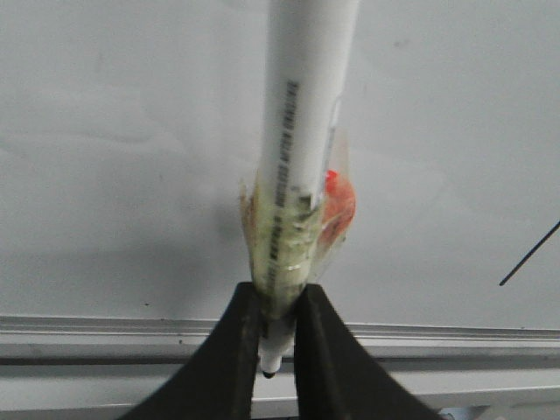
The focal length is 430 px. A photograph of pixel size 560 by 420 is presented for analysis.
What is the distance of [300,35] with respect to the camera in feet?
0.292

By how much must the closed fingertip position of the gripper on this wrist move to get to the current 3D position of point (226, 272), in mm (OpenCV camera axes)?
(-19, -4, 39)

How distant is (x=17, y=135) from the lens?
0.109 meters

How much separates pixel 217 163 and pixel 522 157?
10.4 cm

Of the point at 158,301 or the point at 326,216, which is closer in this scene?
the point at 326,216

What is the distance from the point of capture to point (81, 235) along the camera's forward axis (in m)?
0.132

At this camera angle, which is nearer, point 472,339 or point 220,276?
point 220,276

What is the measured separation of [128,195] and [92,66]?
3.9 centimetres

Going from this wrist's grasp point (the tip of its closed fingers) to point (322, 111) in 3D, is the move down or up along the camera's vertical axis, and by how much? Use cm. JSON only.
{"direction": "up", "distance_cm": 5.2}

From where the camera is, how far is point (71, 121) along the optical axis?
0.110 metres

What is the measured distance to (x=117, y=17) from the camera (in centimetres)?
9.8

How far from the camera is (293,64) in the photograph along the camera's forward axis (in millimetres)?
91

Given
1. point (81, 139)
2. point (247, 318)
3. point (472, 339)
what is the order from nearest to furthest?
point (247, 318) < point (81, 139) < point (472, 339)

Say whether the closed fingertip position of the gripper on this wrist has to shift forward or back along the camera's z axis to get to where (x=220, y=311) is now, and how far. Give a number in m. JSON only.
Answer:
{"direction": "forward", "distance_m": 0.052}

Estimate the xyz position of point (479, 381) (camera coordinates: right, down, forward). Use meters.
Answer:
(0.119, 0.114, 0.262)

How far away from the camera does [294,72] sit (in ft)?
0.299

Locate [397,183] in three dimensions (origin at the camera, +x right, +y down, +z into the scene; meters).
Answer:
(0.039, -0.003, 0.145)

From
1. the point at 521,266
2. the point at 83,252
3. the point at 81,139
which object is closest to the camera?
the point at 81,139

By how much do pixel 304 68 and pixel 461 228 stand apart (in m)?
0.107

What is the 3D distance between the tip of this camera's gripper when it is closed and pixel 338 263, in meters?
0.054

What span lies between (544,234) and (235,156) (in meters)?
0.136

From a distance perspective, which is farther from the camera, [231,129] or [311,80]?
[231,129]

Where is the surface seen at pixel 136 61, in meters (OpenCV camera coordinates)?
(-0.035, -0.031, 0.104)

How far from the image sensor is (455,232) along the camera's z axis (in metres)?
0.168

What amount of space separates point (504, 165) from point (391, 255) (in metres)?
0.051

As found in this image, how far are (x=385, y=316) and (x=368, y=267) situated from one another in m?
0.039

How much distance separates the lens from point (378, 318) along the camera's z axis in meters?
0.196
